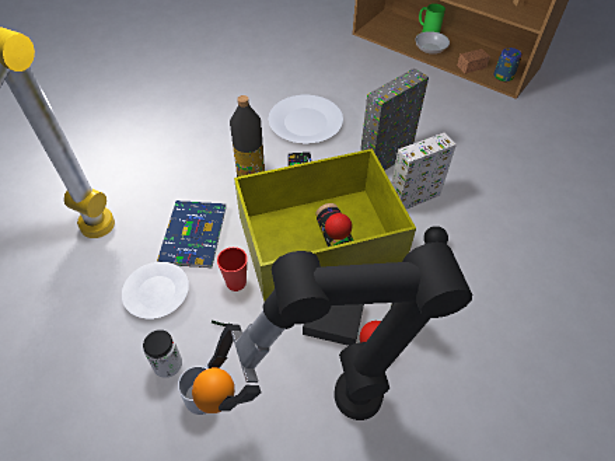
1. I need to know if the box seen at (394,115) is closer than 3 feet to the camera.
no
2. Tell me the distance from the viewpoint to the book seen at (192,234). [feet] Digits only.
4.8
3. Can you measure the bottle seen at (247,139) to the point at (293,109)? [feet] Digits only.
1.5
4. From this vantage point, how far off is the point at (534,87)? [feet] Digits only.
6.3
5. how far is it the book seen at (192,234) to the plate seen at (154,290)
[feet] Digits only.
0.6
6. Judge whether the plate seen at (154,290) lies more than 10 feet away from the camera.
no
